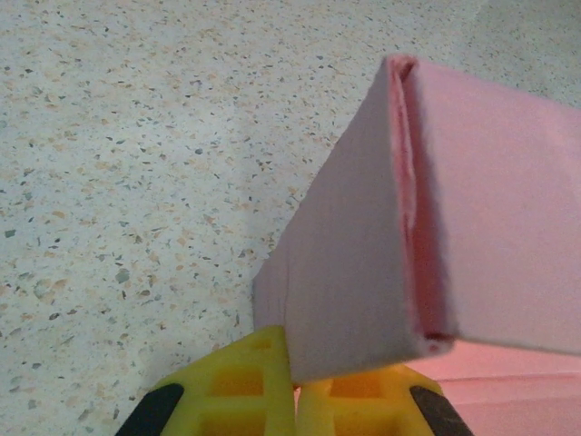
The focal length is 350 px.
The side offset from the fingertips to the box near (472, 228) works out to 1.9 cm to the right.
